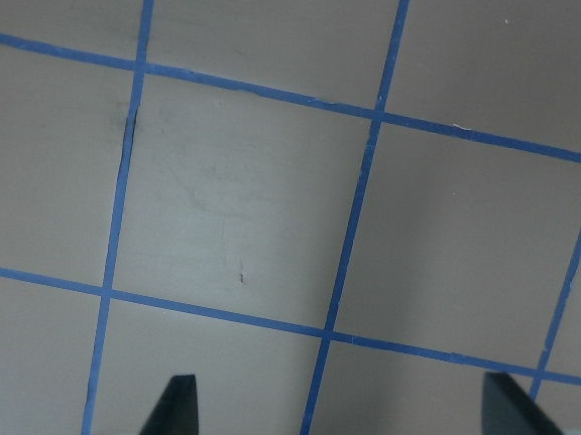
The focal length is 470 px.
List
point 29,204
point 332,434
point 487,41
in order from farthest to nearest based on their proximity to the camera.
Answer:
point 332,434
point 29,204
point 487,41

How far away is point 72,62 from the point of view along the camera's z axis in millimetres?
463

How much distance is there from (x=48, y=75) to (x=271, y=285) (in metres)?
0.308

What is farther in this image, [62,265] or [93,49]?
[62,265]

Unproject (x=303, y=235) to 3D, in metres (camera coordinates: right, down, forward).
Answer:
(0.013, 0.018, 0.488)

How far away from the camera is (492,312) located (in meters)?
0.498

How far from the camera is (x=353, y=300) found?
1.637 ft

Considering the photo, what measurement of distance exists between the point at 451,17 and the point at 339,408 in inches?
16.81

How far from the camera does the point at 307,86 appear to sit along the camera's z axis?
1.517 ft

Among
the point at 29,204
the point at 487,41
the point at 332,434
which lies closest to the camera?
the point at 487,41

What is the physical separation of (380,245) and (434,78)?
0.177m

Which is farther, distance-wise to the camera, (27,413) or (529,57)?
(27,413)

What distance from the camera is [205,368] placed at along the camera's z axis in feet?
1.690

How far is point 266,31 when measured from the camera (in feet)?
1.491

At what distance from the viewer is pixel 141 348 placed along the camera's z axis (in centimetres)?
51.2

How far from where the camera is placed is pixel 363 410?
1.707 feet

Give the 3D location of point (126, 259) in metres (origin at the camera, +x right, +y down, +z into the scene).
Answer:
(-0.172, 0.044, 0.496)

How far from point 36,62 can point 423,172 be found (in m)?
0.400

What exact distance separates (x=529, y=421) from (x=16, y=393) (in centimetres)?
56.6

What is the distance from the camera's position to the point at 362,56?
45.7cm

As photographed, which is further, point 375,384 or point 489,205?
point 375,384

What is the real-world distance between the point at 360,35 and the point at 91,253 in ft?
1.161

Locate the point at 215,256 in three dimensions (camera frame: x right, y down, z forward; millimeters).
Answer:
(-79, 41, 493)
